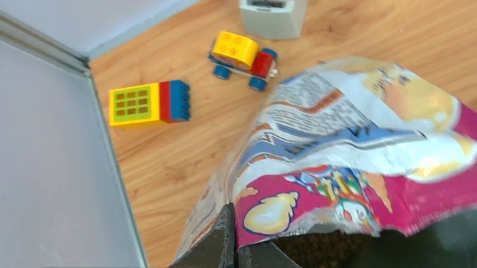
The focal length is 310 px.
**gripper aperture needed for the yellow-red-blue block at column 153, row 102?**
roughly 67 mm

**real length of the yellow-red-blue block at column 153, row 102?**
roughly 142 mm

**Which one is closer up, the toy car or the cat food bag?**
the cat food bag

